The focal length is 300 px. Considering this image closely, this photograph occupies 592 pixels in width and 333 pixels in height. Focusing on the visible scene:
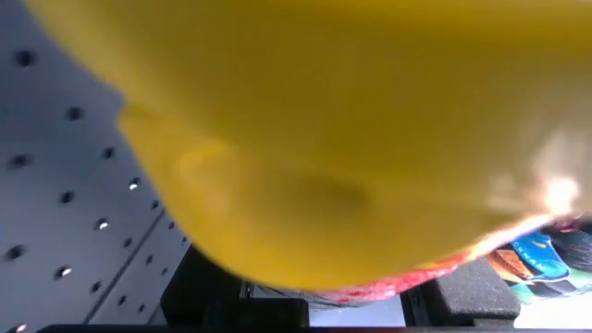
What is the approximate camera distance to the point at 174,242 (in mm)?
173

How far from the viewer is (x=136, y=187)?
0.423 feet
